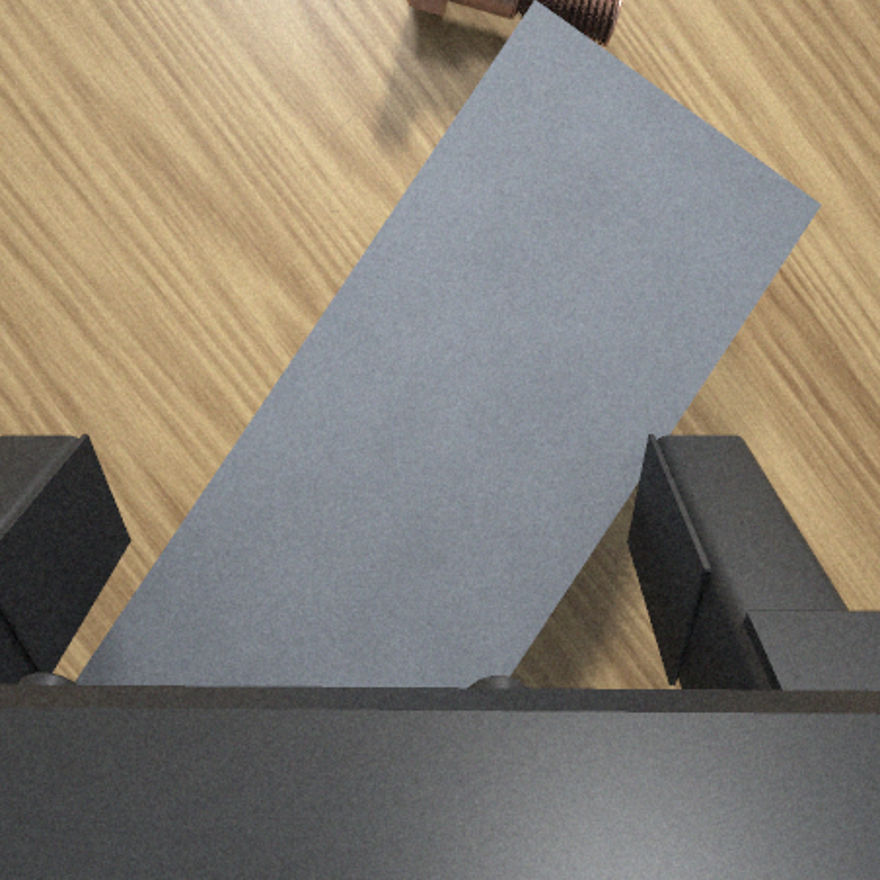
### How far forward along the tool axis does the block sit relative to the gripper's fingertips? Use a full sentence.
Projected onto the approach axis, the distance from the fingertips to the block comes to 8 mm.

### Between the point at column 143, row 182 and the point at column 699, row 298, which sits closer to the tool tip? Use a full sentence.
Between the point at column 143, row 182 and the point at column 699, row 298, the closer to the fingers is the point at column 699, row 298.

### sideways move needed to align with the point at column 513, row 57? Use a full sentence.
Centering the tool tip on the point at column 513, row 57 calls for a sideways translation of 22 mm to the right.

